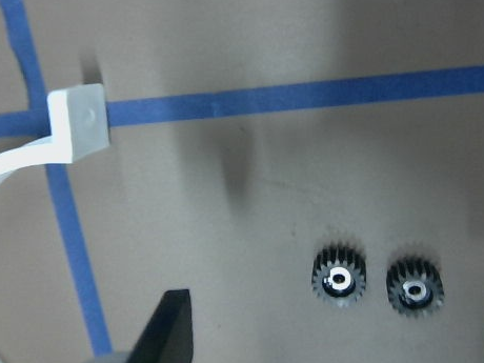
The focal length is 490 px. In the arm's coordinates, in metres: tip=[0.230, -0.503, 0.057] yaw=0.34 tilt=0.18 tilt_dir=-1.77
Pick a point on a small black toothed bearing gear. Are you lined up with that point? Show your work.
Small black toothed bearing gear: at (340, 273)
Going straight down, the gripper lands at: (339, 227)
Offset right in the picture ~ 0.001 m
Offset up in the picture ~ -0.019 m
Picture right, in the arm's axes = (cos(yaw), sin(yaw)) = (cos(0.34), sin(0.34)) = (0.943, 0.333)
Picture up, in the arm's axes = (-sin(yaw), cos(yaw)) = (-0.333, 0.943)
Move = offset right * picture right + offset up * picture up = 0.001 * (0.943, 0.333) + (-0.019) * (-0.333, 0.943) = (0.007, -0.018) m
Goal = tip + move = (0.230, -0.503) + (0.007, -0.018) = (0.237, -0.521) m
Distance to move = sqrt(0.007**2 + (-0.018)**2) = 0.019 m
Lined up (within 0.02 m)? 0.019 < 0.02, so yes
